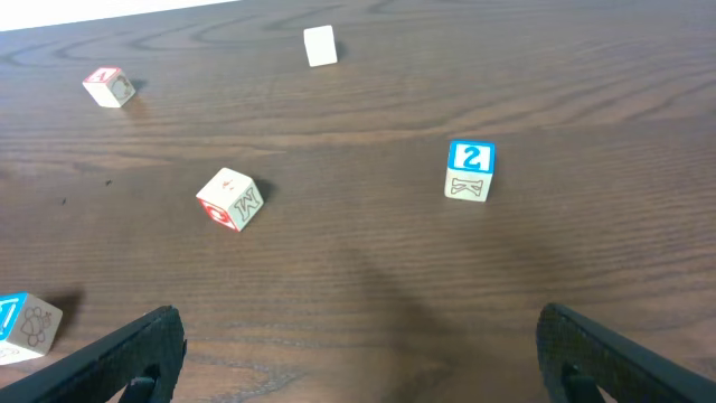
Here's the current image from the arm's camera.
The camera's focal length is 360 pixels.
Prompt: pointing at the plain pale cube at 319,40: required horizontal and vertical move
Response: left by 40 mm, then up by 65 mm

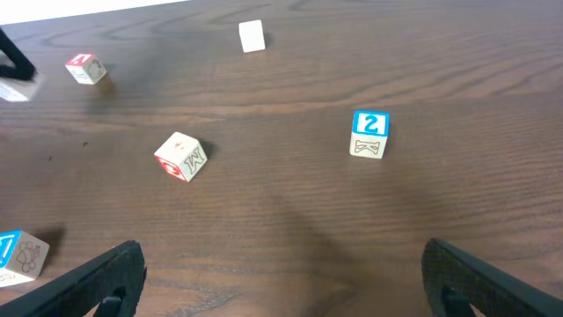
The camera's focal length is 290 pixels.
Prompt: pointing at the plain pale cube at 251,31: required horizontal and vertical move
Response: left by 40 mm, then up by 66 mm

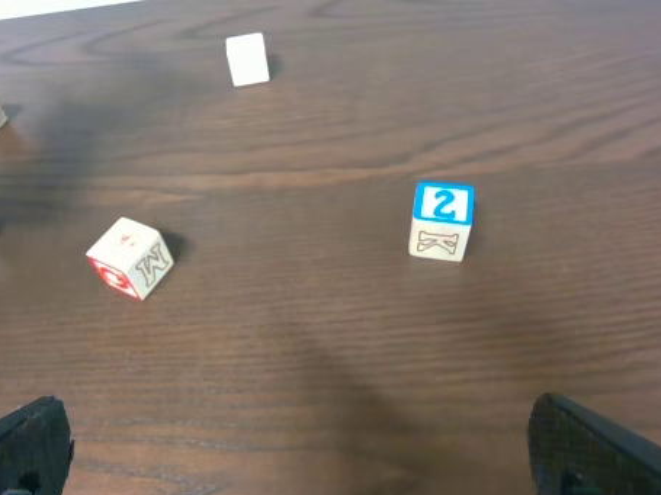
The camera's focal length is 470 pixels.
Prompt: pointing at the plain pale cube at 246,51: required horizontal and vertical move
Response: left by 40 mm, then up by 66 mm

